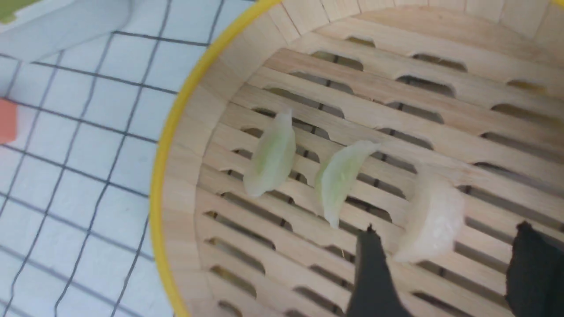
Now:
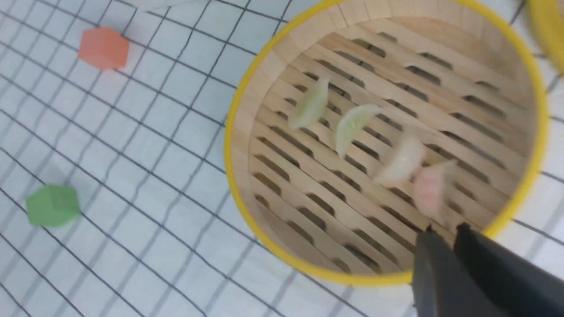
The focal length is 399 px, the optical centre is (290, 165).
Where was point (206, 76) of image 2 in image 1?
[122, 135]
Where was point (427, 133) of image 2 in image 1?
[454, 171]
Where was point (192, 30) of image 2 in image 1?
[95, 76]
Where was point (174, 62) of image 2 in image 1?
[78, 123]
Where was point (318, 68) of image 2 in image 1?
[272, 99]
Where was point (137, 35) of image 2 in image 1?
[25, 95]
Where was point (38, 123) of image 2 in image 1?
out of view
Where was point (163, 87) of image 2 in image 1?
[69, 159]
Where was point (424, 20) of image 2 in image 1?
[409, 9]
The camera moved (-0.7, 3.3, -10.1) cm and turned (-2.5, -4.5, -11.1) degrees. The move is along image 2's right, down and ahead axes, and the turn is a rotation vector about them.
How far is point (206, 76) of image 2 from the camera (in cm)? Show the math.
Same point in image 1: (122, 135)
Lens distortion: small
Corrected for the turn = (122, 135) rotated by (2.5, 4.5, 11.1) degrees = (167, 90)
Shift in x = 167 - 206 = -39 px
Pixels from centre = 167 - 290 = -123 px
Depth = (focal length · move right - pixels from centre · move ahead) / shift = (399 · (-0.7) - (-123) · (-10.1)) / (-39) = (-279.3 - 1242.3) / (-39) = -1521.6 / (-39) = 39.0 cm
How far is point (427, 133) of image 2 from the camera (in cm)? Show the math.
Same point in image 1: (454, 171)
Lens distortion: small
Corrected for the turn = (454, 171) rotated by (2.5, 4.5, 11.1) degrees = (489, 189)
Shift in x = 489 - 427 = 62 px
Pixels from centre = 489 - 290 = 199 px
Depth = (focal length · move right - pixels from centre · move ahead) / shift = (399 · (-0.7) - 199 · (-10.1)) / 62 = (-279.3 - (-2009.9)) / 62 = 1730.6 / 62 = 27.9 cm
